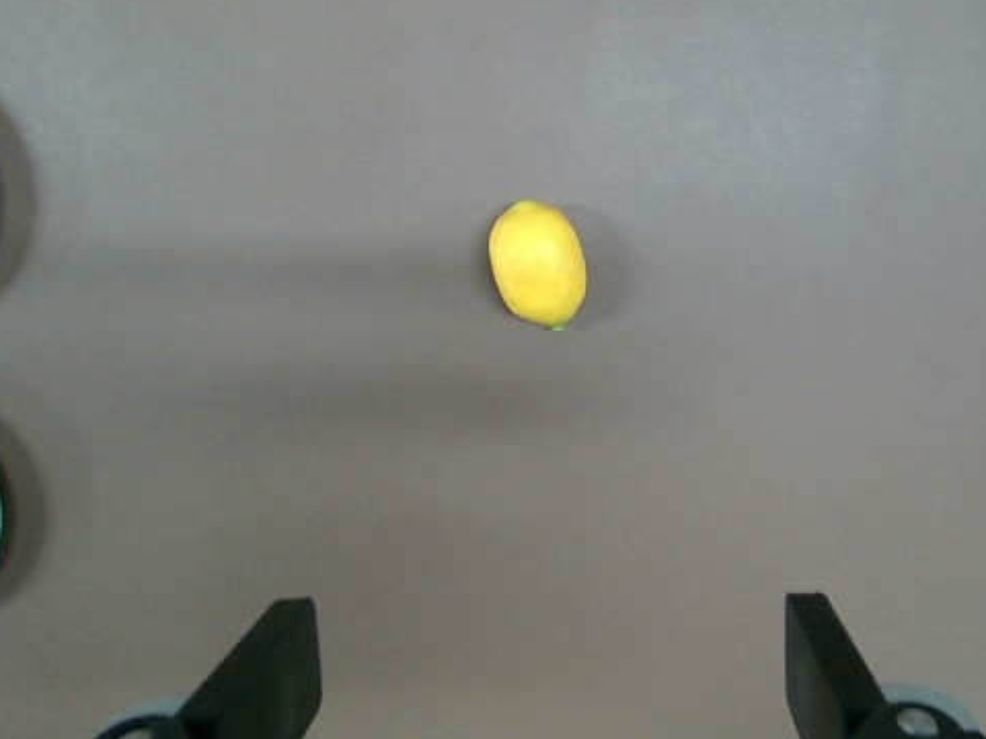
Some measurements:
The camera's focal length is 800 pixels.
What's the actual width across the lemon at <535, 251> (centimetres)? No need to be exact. About 6 cm
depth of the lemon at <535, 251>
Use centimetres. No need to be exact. About 52 cm
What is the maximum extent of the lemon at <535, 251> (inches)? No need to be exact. About 3 in
